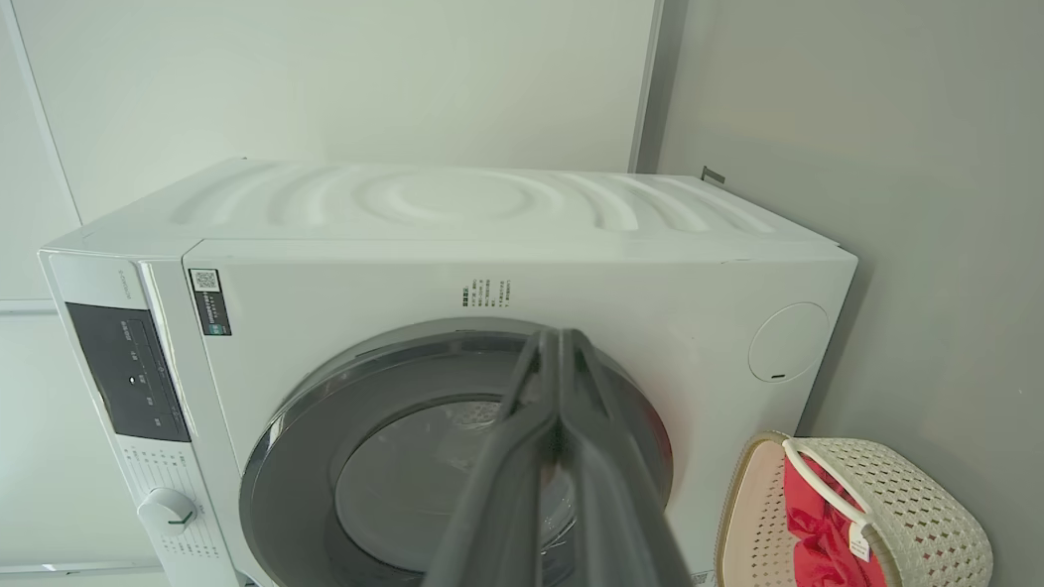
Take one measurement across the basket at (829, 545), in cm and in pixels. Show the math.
Physical size ≈ 26.8 cm
Endpoints: (717, 545), (989, 545)
Size in the image = 989 − 717 = 272 px
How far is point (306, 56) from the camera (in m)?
0.791
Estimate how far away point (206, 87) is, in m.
0.785
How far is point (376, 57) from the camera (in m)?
0.814
